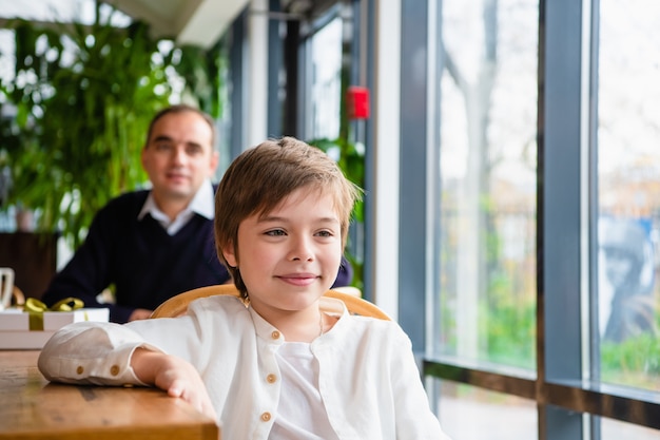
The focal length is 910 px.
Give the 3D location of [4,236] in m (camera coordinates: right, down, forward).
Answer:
(-1.75, 0.09, 4.92)

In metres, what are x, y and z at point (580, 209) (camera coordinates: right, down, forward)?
(0.73, -0.03, 2.68)

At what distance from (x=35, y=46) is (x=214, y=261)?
3.16 m

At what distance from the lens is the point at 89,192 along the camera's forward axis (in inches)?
212

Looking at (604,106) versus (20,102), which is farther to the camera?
(20,102)

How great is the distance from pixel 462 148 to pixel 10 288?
5.68ft

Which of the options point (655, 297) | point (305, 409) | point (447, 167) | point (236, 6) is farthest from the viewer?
point (236, 6)

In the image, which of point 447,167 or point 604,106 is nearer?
point 604,106

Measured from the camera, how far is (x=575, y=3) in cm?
272

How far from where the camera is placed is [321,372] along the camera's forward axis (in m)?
1.45

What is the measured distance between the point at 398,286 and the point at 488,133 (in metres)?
0.75

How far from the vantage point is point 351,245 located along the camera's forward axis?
420cm

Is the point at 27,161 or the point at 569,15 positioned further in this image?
the point at 27,161

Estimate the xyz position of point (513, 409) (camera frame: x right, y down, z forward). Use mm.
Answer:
(614, 633, 3051)

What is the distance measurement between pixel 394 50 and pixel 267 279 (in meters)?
2.31

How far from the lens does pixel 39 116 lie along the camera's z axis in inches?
225

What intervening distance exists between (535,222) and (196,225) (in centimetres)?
112

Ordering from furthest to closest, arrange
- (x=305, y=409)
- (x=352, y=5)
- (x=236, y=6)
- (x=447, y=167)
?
(x=236, y=6), (x=352, y=5), (x=447, y=167), (x=305, y=409)

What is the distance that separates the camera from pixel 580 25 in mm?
2717

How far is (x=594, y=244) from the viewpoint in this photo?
267 centimetres

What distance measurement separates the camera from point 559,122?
2.68 metres

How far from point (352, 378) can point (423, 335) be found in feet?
7.29

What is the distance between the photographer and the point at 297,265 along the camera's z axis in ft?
4.73
